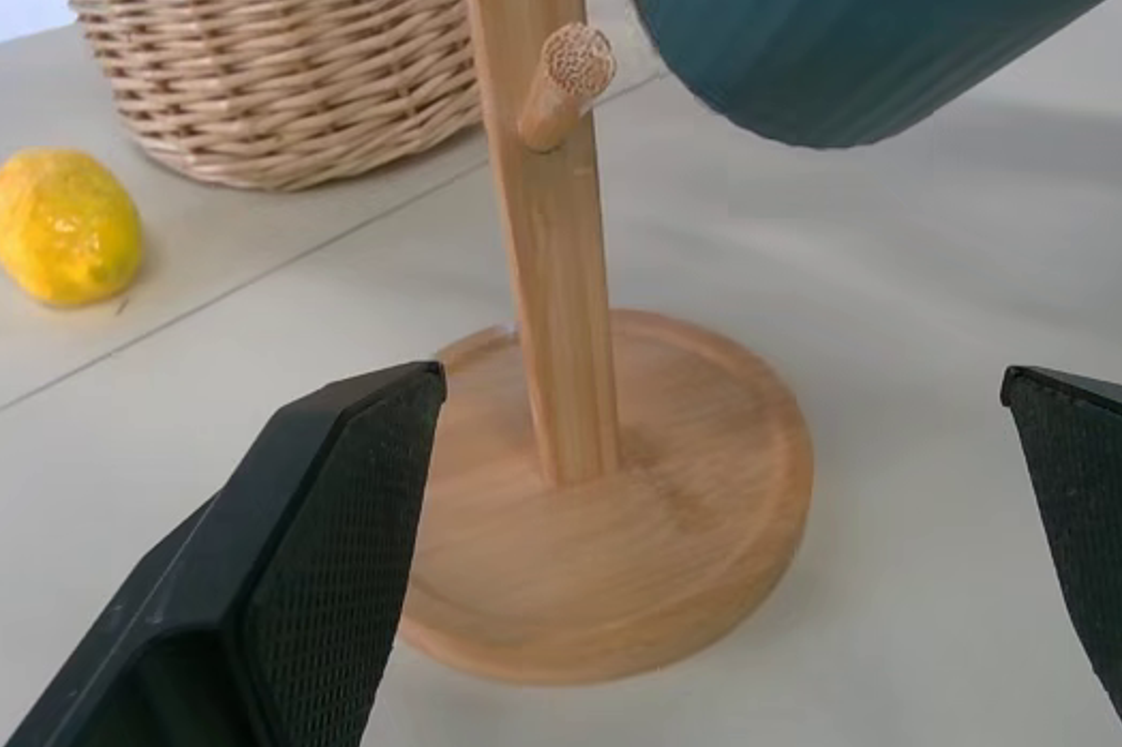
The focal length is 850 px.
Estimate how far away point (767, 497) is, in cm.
21.8
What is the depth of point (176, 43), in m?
0.334
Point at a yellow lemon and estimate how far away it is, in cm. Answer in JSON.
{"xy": [58, 225], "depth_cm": 29.6}
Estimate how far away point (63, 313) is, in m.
0.311
